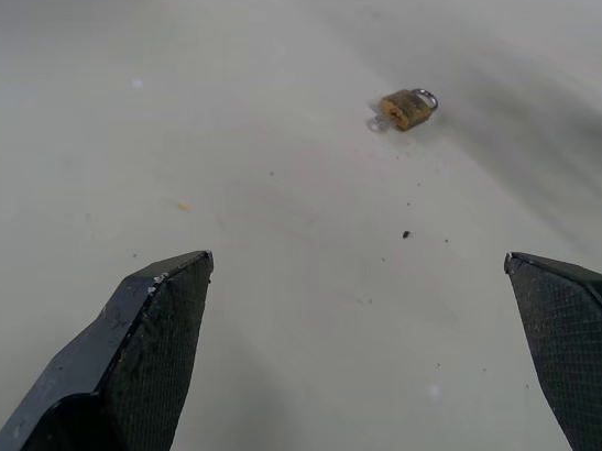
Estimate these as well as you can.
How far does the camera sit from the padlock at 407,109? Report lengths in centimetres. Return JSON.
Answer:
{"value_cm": 24.0}
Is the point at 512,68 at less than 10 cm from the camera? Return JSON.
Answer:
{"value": false}
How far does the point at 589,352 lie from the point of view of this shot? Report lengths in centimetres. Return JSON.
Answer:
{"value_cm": 6.9}
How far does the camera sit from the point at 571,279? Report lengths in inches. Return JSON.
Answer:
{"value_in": 3.0}
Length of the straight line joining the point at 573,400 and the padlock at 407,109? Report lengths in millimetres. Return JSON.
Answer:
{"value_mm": 193}
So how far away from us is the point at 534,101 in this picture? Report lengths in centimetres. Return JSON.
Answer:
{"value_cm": 29.9}
